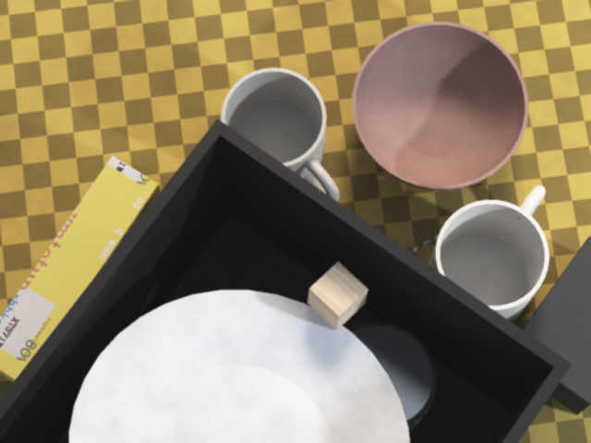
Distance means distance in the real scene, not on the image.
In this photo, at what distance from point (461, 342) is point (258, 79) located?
27.8 cm

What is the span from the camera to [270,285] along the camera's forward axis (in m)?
1.32

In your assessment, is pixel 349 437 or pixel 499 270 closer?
pixel 349 437

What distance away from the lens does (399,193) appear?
4.421 feet

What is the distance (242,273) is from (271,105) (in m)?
0.15

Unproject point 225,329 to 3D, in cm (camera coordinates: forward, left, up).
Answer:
(115.8, 5.0, -7.8)

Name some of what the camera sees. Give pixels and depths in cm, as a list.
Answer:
- mug (283, 121): 135.9 cm
- bowl (440, 105): 136.4 cm

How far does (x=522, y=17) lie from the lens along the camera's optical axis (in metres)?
1.39

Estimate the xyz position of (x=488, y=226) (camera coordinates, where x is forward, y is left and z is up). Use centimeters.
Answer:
(131.3, -15.9, -0.4)

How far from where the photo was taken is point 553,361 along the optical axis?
1.09m

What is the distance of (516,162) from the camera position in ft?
4.45

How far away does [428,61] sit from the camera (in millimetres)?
1359

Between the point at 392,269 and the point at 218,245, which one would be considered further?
the point at 218,245

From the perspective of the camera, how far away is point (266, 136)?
135.6 cm

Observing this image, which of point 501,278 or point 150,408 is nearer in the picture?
point 150,408

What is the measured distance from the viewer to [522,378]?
3.858 ft

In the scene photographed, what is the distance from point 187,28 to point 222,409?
1.283 feet

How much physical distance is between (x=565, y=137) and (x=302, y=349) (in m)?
0.34
